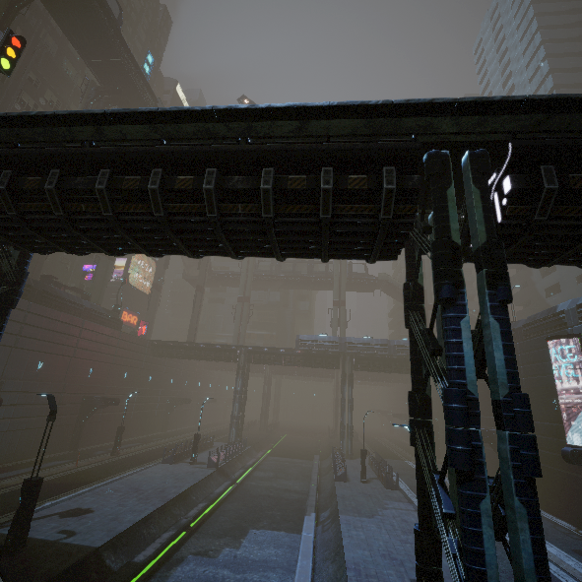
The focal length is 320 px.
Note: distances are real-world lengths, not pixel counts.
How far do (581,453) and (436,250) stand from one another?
667 inches

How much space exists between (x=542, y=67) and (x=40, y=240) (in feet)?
214

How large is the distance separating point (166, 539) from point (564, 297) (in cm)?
4918

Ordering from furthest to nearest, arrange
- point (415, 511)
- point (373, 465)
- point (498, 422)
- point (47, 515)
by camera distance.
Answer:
point (373, 465) > point (415, 511) > point (47, 515) > point (498, 422)

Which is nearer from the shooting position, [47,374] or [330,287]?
[47,374]

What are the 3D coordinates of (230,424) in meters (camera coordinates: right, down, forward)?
(-7.37, 16.40, 38.94)

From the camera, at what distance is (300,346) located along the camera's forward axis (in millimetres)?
40525

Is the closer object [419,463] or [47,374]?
[419,463]

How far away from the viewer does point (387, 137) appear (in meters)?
7.19

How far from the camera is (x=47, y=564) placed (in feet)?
37.6

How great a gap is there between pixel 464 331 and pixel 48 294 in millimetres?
32534

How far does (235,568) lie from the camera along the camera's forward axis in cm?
1428

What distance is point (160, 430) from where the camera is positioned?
46.5 m

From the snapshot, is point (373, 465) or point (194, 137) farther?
point (373, 465)

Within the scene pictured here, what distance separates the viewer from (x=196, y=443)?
93.9 feet

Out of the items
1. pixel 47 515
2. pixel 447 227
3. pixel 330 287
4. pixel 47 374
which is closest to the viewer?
pixel 447 227

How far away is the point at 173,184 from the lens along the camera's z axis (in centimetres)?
738

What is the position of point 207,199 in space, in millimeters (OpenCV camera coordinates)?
(-1932, -2124, 7237)

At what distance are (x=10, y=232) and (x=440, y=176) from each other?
37.9ft

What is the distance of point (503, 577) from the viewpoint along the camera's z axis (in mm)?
13151

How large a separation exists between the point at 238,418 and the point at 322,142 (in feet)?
124

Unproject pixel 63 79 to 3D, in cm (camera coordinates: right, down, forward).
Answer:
(-2972, -2772, 4063)

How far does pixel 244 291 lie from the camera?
181 feet
